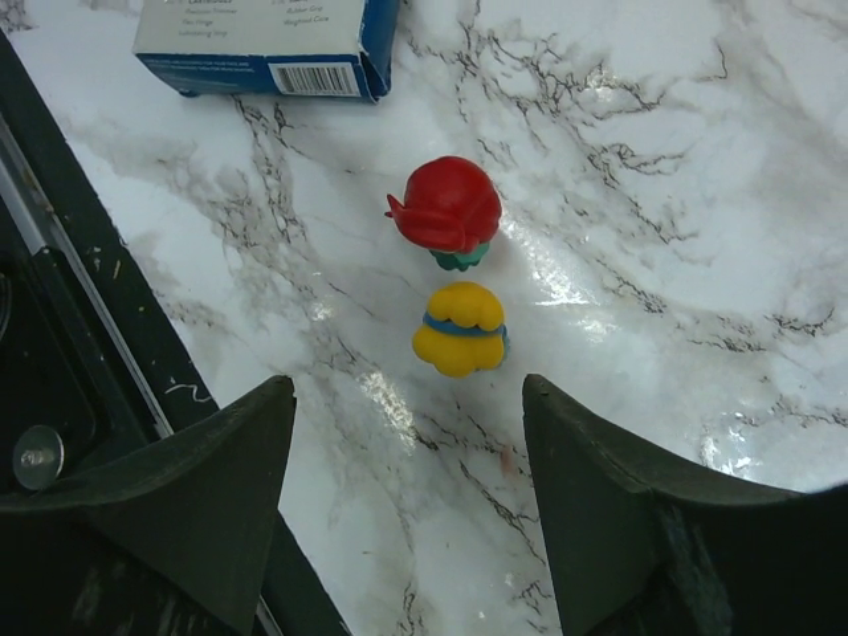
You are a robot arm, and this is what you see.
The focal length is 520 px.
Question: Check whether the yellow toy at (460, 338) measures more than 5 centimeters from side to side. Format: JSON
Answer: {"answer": false}

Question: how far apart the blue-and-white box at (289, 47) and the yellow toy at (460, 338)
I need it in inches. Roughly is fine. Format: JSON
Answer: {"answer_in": 6}

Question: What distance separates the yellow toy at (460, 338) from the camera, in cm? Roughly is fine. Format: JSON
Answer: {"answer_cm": 16}

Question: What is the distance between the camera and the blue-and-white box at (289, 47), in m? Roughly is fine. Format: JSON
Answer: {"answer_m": 0.22}

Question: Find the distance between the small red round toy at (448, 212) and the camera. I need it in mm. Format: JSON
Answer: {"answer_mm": 169}

